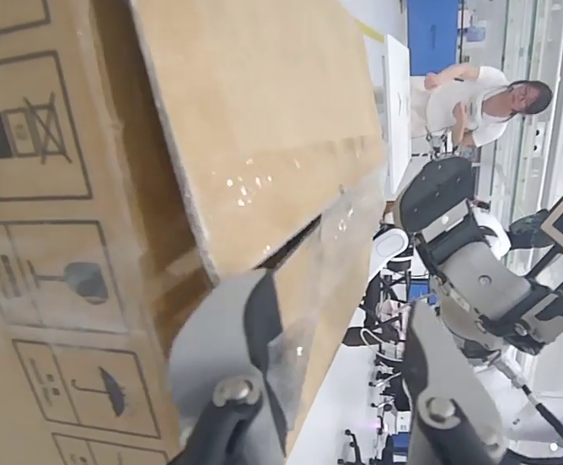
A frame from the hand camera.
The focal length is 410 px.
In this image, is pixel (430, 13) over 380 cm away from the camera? yes
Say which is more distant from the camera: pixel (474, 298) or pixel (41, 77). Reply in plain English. Comparing pixel (474, 298) with pixel (41, 77), the object at greater depth is pixel (474, 298).
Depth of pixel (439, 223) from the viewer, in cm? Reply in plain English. From the lens, pixel (439, 223) is about 26.5 cm away.
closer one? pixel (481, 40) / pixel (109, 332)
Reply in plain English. Between pixel (481, 40) and pixel (109, 332), the one closer to the camera is pixel (109, 332).
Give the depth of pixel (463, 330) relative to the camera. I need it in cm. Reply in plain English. Pixel (463, 330) has a depth from the camera of 28.3 cm.
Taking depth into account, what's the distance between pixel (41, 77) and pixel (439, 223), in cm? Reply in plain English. Pixel (439, 223) lies at a distance from pixel (41, 77) of about 22.8 cm.
